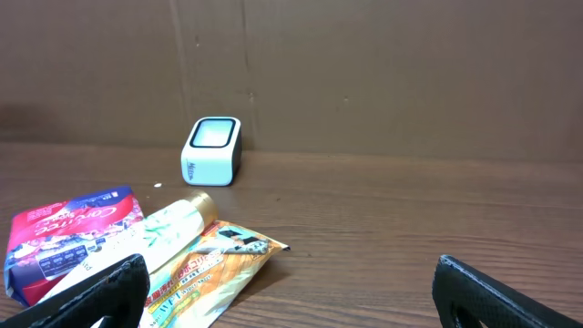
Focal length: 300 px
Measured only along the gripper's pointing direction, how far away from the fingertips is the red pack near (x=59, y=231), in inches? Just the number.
7.1
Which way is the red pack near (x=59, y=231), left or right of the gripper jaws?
left
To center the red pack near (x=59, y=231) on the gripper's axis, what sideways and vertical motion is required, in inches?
left by 9.7, then down by 5.0
